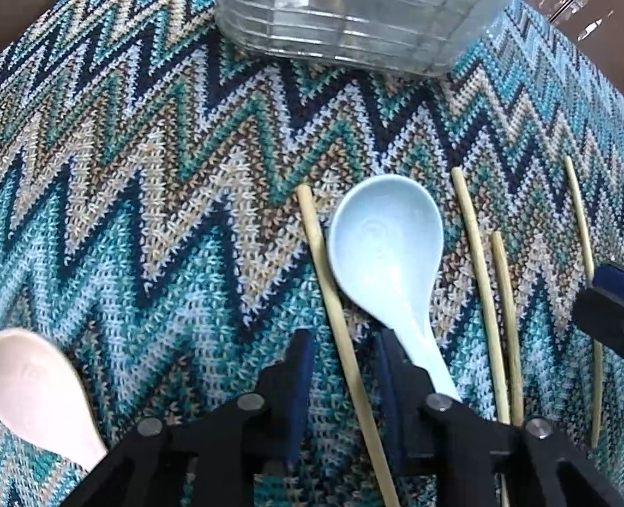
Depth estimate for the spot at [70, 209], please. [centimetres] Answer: I'd say 11.8 cm.
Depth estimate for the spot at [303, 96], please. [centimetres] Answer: The camera is 14.8 cm from the spot at [303, 96].
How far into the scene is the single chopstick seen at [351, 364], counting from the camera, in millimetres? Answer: Depth: 122 mm.
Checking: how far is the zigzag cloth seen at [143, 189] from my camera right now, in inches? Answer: Approximately 5.0 in.
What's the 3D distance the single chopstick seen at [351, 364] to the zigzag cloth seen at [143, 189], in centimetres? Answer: Estimated: 10.9 cm.
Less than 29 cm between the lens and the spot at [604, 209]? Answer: yes
